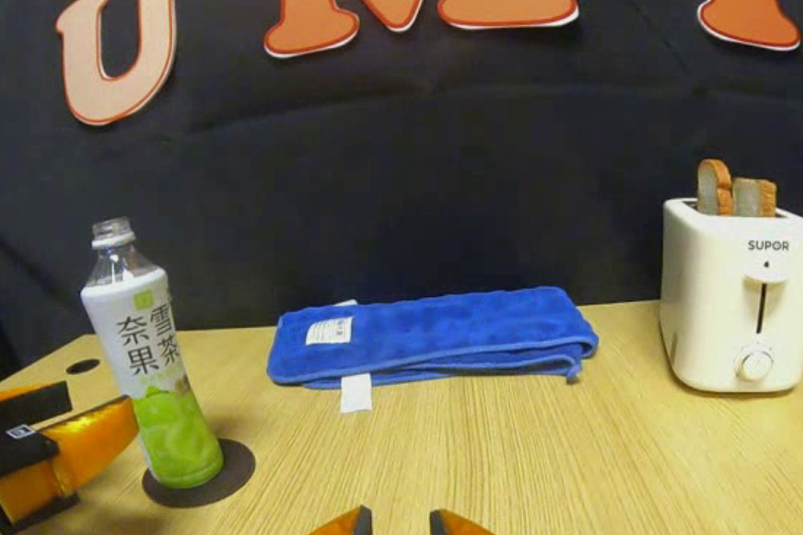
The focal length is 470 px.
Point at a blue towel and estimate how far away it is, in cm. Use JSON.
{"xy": [510, 331], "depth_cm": 51.3}
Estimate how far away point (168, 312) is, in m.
0.289
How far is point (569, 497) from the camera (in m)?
0.270
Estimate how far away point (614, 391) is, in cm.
40.4
